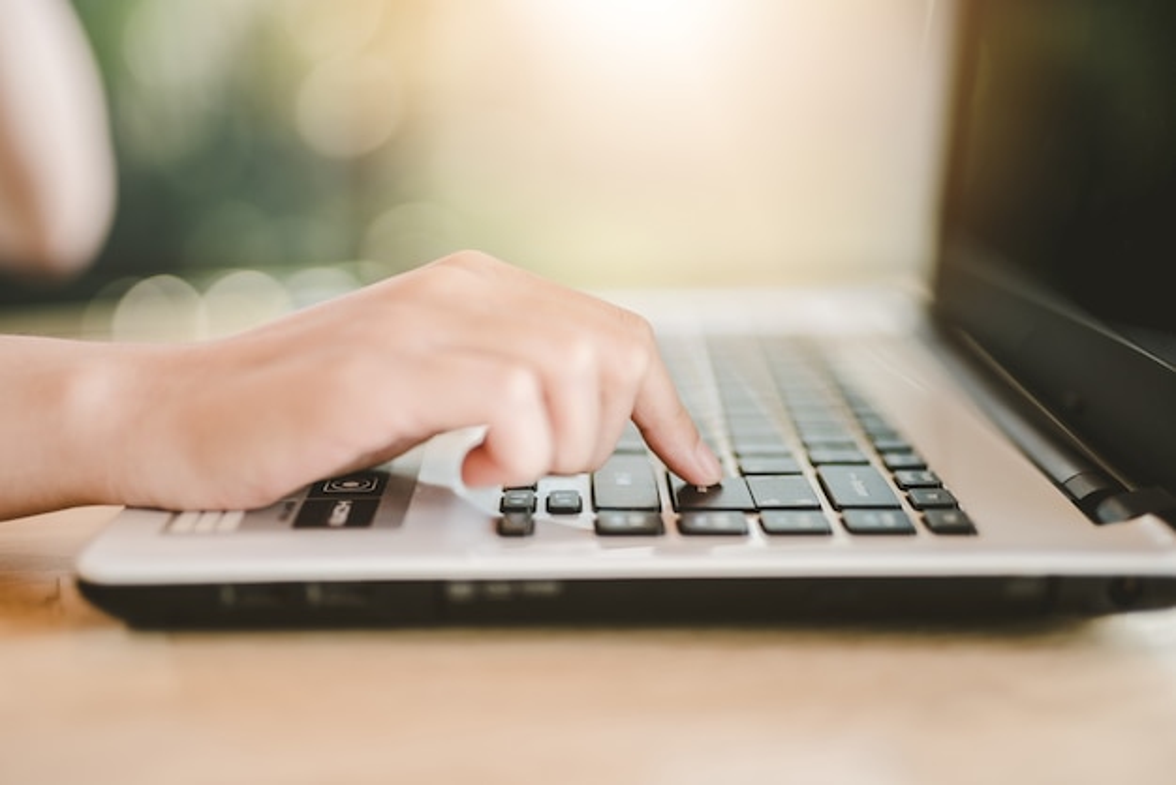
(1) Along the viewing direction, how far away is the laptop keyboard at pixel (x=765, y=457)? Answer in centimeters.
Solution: Looks like 41.9 centimeters.
